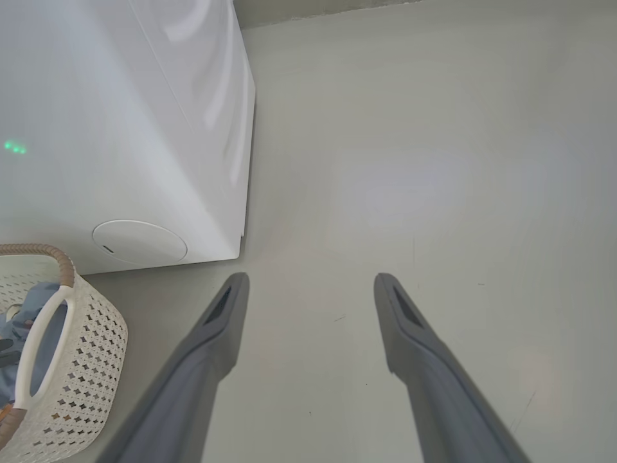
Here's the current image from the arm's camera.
between the point at <107, 343> and the point at <9, 148> which is further from camera
[1] the point at <107, 343> [2] the point at <9, 148>
Answer: [1] the point at <107, 343>
between the point at <155, 254> and the point at <337, 80> which is further from camera
[1] the point at <337, 80> [2] the point at <155, 254>
Answer: [1] the point at <337, 80>
What's the distance to the point at <10, 363> from the camera position?
[1] 29.3 cm [2] 47.8 cm [3] 77.9 cm
Answer: [1] 29.3 cm
Camera distance of the point at <309, 370>?
[1] 34.4 cm [2] 5.1 cm [3] 18.2 cm [4] 9.7 cm
Answer: [1] 34.4 cm
